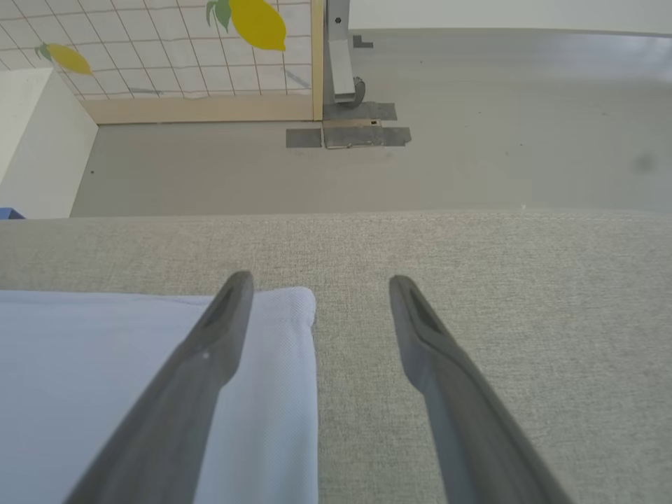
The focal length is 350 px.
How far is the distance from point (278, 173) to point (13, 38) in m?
0.49

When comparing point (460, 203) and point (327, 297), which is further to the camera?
point (460, 203)

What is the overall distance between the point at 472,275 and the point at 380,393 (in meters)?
0.09

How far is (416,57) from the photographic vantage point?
0.83m

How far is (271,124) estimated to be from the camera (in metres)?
0.71

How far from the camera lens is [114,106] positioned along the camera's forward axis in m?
0.65

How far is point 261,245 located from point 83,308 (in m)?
0.10

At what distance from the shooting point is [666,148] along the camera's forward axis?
0.76 meters

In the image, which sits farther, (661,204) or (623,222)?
(661,204)

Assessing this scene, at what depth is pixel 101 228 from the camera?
0.21 meters

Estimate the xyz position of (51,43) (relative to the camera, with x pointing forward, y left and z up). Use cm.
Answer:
(51.5, 46.8, 34.6)

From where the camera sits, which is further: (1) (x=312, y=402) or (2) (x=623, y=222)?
(2) (x=623, y=222)

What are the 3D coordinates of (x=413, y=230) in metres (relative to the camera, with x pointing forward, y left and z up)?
(0.223, -0.049, 0.013)

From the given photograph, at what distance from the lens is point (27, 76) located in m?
0.54

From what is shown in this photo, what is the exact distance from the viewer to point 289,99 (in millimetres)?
659

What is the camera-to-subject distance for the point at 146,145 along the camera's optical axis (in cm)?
68.1

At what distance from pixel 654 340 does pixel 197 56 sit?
66.9cm

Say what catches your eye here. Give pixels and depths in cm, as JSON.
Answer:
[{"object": "lemon-patterned panel", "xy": [140, 41], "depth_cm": 52.9}, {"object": "garment", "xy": [71, 377], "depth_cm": 15.8}, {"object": "wheel", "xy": [358, 92], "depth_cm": 70.5}]
